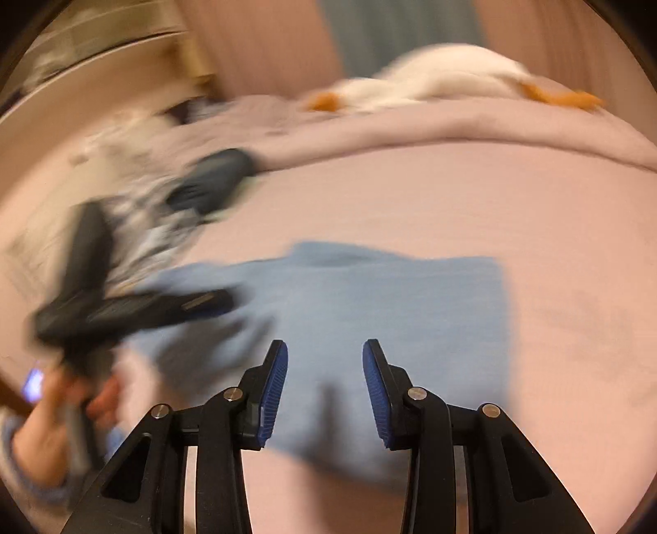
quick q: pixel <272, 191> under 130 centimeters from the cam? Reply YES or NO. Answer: YES
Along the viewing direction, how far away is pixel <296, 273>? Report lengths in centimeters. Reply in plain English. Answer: It's about 29.7 centimeters away.
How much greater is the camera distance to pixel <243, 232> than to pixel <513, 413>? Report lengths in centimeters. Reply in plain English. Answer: 33.7 centimeters.
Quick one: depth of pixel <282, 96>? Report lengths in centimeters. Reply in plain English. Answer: Its depth is about 110.4 centimeters.
